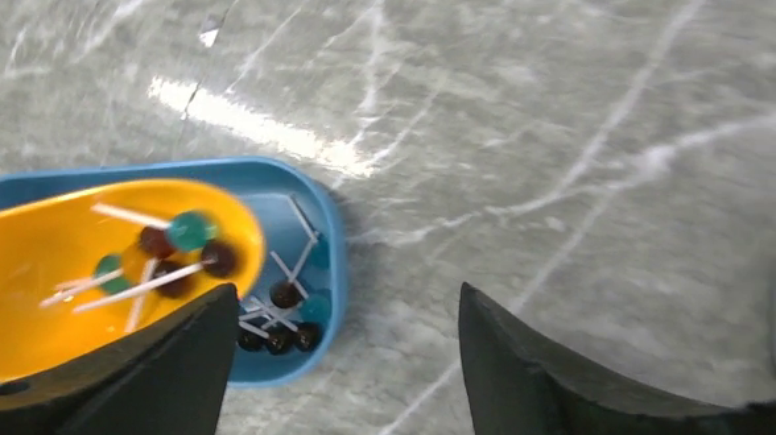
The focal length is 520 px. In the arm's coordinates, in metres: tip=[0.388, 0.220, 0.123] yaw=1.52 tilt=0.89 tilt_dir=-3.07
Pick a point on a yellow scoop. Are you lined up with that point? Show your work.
Yellow scoop: at (0, 262)
Where the gripper would land, going straight down: (388, 272)
Error right in the picture ≈ -0.126 m
Error up in the picture ≈ 0.009 m
Picture right, in the arm's axes = (cos(yaw), sin(yaw)) = (cos(1.52), sin(1.52)) = (0.051, 0.999)
Picture up, in the arm's axes = (-sin(yaw), cos(yaw)) = (-0.999, 0.051)
Move = error right · picture right + error up · picture up = -0.126 · (0.051, 0.999) + 0.009 · (-0.999, 0.051) = (-0.015, -0.125) m
Target = tip + move = (0.388, 0.220) + (-0.015, -0.125) = (0.373, 0.095) m
Length of the move = √((-0.015)² + (-0.125)²) = 0.126 m
Lined up (within 0.02 m)? 0.126 ≥ 0.02, so no
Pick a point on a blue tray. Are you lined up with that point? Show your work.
Blue tray: at (261, 181)
Where the gripper would land, going straight down: (388, 272)
Error right in the picture ≈ -0.059 m
Error up in the picture ≈ 0.045 m
Picture right, in the arm's axes = (cos(yaw), sin(yaw)) = (cos(1.52), sin(1.52)) = (0.051, 0.999)
Picture up, in the arm's axes = (-sin(yaw), cos(yaw)) = (-0.999, 0.051)
Move = error right · picture right + error up · picture up = -0.059 · (0.051, 0.999) + 0.045 · (-0.999, 0.051) = (-0.048, -0.057) m
Target = tip + move = (0.388, 0.220) + (-0.048, -0.057) = (0.340, 0.163) m
Length of the move = √((-0.048)² + (-0.057)²) = 0.075 m
Lined up (within 0.02 m)? 0.075 ≥ 0.02, so no
